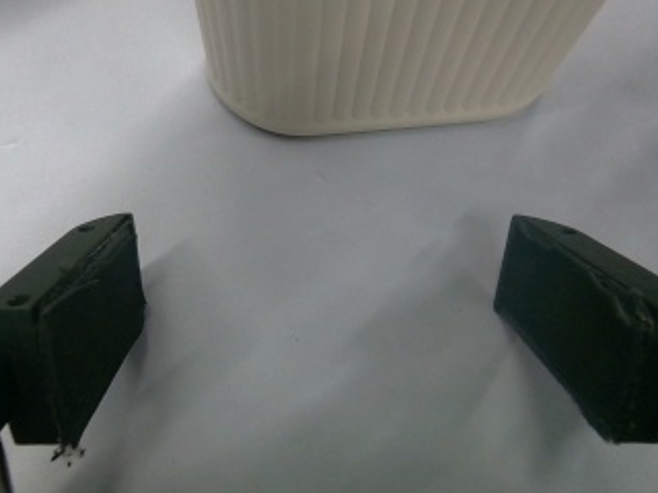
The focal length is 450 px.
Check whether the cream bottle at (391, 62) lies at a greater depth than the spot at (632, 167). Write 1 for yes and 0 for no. 0
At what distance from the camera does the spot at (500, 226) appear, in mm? 115
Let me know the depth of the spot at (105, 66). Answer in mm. 126
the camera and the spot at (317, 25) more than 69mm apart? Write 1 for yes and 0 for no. 1
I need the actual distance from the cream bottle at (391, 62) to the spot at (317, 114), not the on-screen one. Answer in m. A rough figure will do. 0.02
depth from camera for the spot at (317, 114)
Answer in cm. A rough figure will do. 11
